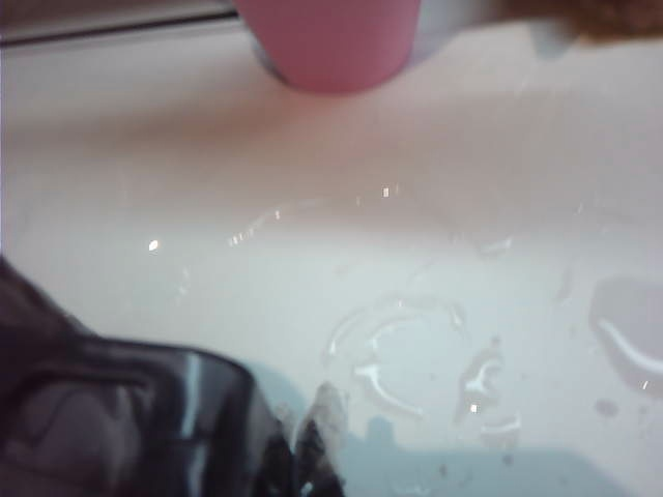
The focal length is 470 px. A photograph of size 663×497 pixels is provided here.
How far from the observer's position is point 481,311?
170 millimetres

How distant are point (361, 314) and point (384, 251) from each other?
31 mm

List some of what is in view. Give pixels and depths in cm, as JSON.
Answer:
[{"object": "cup", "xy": [334, 41], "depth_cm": 24.1}]

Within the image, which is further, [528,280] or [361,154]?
[361,154]

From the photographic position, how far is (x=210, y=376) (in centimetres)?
17.9

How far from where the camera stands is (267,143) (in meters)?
0.263

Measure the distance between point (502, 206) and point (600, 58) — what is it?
0.348 feet

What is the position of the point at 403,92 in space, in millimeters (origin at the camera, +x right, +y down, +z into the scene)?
(36, -85, 259)

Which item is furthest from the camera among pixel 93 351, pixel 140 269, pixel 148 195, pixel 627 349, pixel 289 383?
pixel 148 195

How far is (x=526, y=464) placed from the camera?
138mm

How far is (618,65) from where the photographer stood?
8.98 inches

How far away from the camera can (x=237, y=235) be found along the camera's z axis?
0.225 m

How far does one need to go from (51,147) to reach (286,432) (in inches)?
10.69

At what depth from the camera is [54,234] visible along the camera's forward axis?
26.1 centimetres

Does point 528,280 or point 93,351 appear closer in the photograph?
point 528,280

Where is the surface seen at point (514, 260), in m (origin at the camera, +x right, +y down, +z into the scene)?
(0.067, 0.005, 0.179)

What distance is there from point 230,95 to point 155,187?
8.2cm

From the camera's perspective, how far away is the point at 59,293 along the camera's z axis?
231mm
